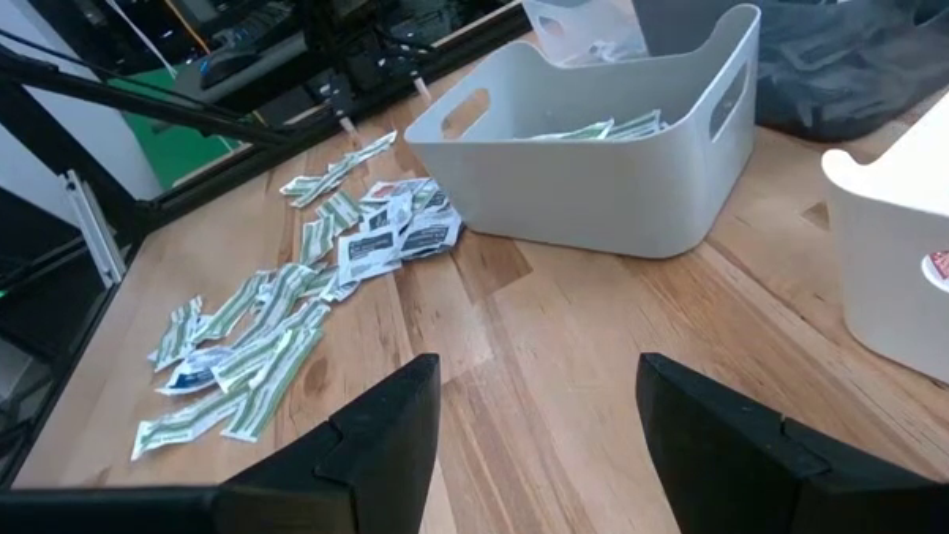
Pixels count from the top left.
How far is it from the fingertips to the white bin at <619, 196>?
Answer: The white bin at <619, 196> is 17.0cm away.
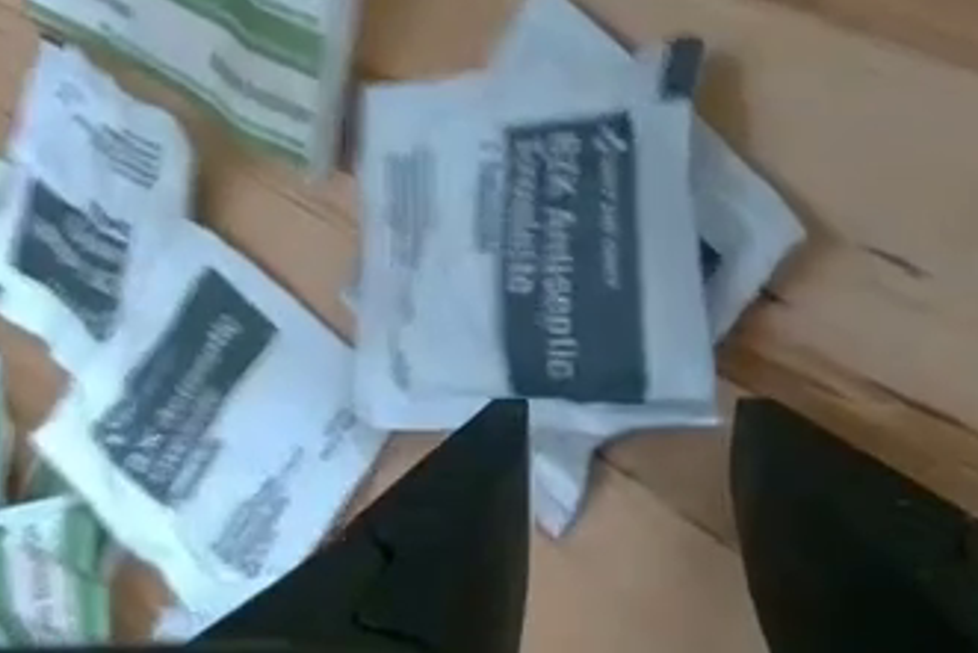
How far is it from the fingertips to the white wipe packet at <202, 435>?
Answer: The white wipe packet at <202, 435> is 8.8cm away.
